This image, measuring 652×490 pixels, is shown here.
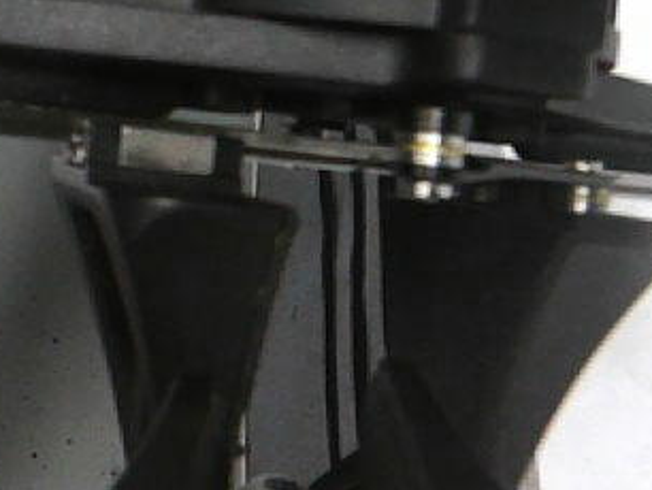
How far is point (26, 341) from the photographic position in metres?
1.187

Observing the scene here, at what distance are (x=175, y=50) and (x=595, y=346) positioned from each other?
8.1cm

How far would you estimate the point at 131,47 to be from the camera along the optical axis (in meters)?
0.129

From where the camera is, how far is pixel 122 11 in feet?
0.422

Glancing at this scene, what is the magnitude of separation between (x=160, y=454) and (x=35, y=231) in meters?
1.200

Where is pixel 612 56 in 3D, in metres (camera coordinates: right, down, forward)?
(0.043, -0.028, 0.156)

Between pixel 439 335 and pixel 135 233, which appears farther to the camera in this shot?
pixel 439 335

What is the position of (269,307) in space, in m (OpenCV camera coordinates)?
(-0.008, 0.009, 0.150)

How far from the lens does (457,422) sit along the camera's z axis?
0.582 feet

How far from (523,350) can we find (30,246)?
44.82 inches

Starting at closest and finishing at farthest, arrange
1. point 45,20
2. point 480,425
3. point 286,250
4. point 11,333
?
point 45,20 → point 286,250 → point 480,425 → point 11,333

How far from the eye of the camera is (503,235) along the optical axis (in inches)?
6.74

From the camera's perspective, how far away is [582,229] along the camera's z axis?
0.515 feet

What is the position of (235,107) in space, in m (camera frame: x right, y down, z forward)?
(-0.013, -0.019, 0.145)

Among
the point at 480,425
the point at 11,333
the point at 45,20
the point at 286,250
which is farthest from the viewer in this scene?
the point at 11,333

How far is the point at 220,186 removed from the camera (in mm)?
141

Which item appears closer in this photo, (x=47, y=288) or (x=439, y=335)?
(x=439, y=335)

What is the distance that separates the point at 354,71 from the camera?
0.442 ft

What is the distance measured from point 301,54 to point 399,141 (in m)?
0.027

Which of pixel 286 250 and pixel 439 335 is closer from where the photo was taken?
pixel 286 250

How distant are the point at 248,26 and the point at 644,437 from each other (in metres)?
0.198

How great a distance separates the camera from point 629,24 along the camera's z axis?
344 millimetres
